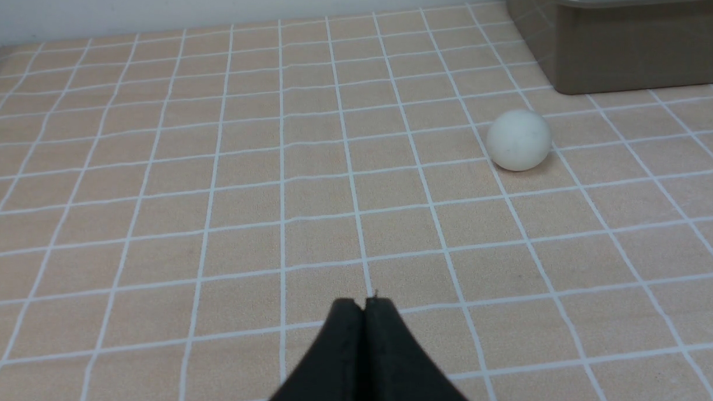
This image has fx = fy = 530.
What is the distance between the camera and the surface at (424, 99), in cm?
About 43.0 cm from the camera.
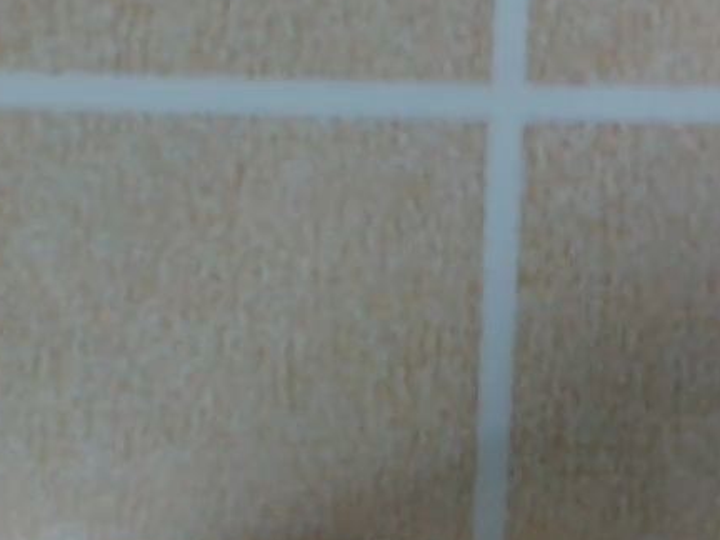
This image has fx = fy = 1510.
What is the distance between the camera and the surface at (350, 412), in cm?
About 12.1 cm from the camera.
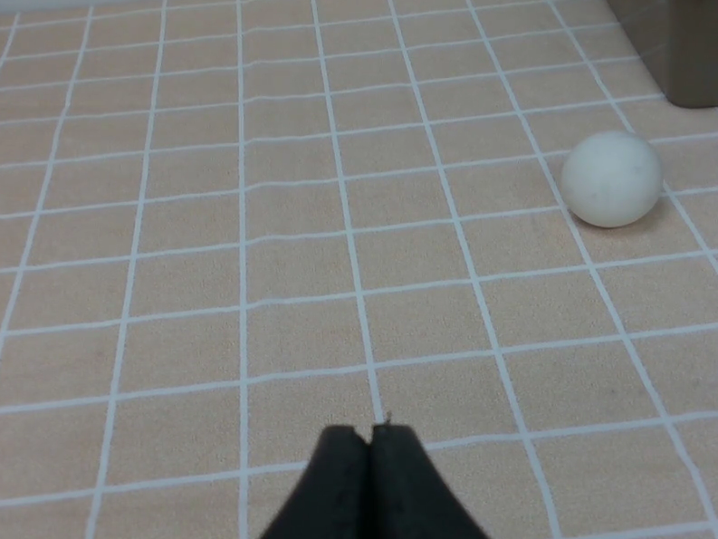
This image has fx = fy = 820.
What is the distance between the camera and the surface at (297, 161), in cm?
About 40.3 cm from the camera.
